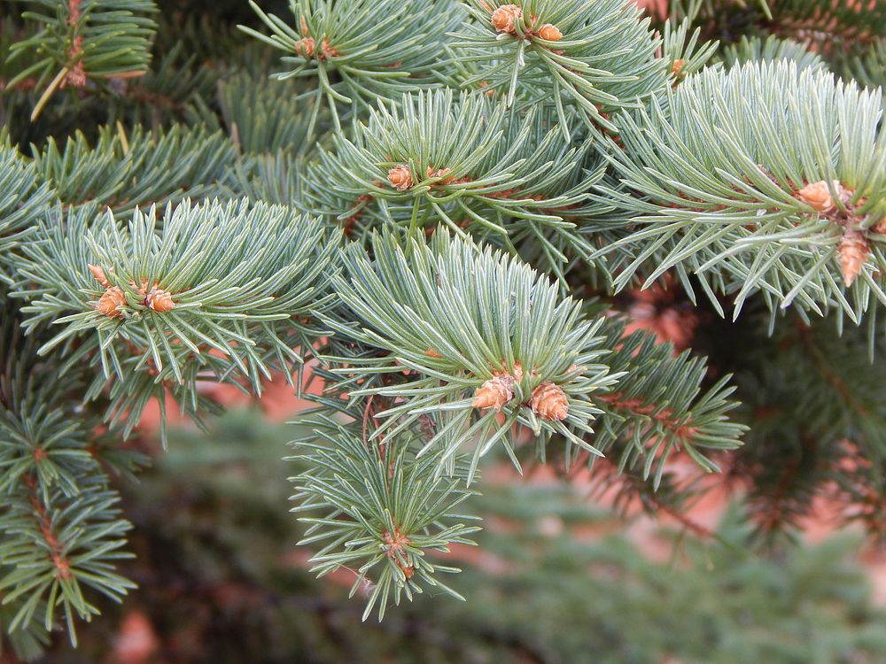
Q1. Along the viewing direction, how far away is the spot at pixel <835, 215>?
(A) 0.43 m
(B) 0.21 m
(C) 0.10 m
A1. B

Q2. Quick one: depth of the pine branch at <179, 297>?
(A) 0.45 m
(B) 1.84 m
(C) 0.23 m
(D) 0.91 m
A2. C

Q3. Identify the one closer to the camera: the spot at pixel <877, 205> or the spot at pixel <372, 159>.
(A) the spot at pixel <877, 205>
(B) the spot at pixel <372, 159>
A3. A

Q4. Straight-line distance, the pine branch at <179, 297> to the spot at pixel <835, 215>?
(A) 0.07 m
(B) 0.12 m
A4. B

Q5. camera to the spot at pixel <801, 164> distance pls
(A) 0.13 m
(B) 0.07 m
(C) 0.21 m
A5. C

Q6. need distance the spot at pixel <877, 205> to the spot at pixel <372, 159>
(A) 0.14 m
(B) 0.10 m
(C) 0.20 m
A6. B

